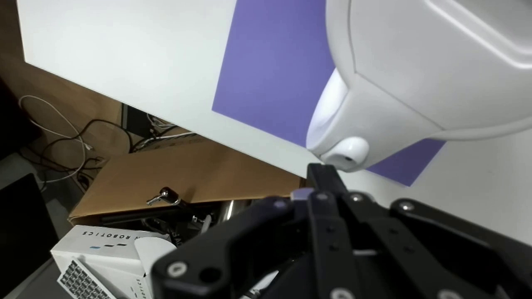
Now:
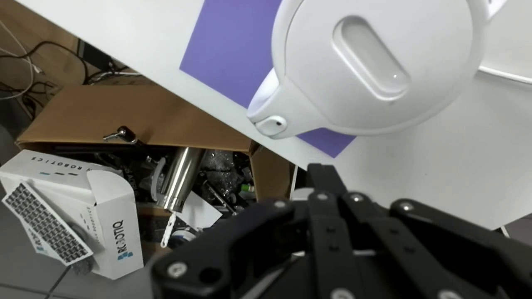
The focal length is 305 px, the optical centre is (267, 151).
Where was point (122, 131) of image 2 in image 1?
[164, 192]
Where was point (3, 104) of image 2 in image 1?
[61, 183]
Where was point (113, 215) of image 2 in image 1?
hidden
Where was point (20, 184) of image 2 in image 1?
[72, 261]
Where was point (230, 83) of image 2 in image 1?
[272, 116]
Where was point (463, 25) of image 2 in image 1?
out of view
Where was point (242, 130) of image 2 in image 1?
[294, 171]
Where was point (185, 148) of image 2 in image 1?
[230, 201]
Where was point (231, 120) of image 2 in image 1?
[278, 160]
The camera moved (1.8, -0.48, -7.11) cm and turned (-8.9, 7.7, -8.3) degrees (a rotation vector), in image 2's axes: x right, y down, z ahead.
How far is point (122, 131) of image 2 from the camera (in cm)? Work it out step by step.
In image 1: (164, 192)
Lens distortion: small
With the camera's turn undone = (164, 192) rotated by (8.9, -7.7, 8.3) degrees = (115, 126)
Parallax in x = 115 - 122 = -7 px, too small to triangulate
Estimated depth: about 76.8 cm
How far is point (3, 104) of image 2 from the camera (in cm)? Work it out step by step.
In image 1: (61, 183)
Lens distortion: small
With the camera's turn undone = (61, 183) rotated by (8.9, -7.7, 8.3) degrees = (-5, 100)
Parallax in x = -5 - 3 = -8 px, too small to triangulate
Estimated depth: about 154.3 cm
